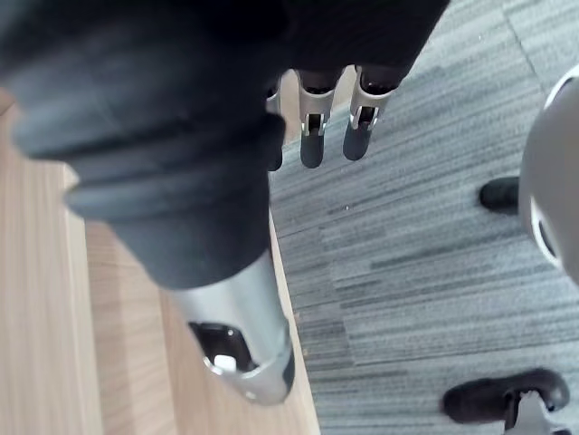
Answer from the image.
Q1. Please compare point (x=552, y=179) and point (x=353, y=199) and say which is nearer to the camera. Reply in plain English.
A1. It's point (x=552, y=179).

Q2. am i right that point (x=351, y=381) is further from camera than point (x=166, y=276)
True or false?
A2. true

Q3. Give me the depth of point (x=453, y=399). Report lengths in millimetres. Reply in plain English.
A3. It's 488mm away.

